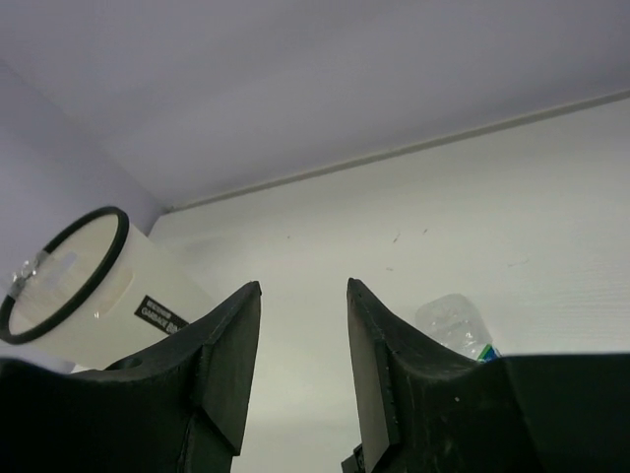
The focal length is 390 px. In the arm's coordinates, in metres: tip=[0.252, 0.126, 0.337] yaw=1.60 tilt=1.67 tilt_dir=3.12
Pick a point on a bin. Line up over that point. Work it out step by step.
Bin: at (89, 305)
Going straight down, the gripper lands: below the picture
Error right in the picture ≈ -0.313 m
Error up in the picture ≈ 0.153 m
Picture right, in the arm's axes = (cos(yaw), sin(yaw)) = (cos(1.60), sin(1.60)) = (-0.029, 1.000)
Picture up, in the arm's axes = (-sin(yaw), cos(yaw)) = (-1.000, -0.029)
Move = error right × picture right + error up × picture up = -0.313 × (-0.029, 1.000) + 0.153 × (-1.000, -0.029) = (-0.144, -0.317) m
New position = tip + move = (0.252, 0.126) + (-0.144, -0.317) = (0.108, -0.191) m
Length of the move = √((-0.144)² + (-0.317)²) = 0.348 m
Lined up already (within 0.02 m)? 0.348 ≥ 0.02, so no
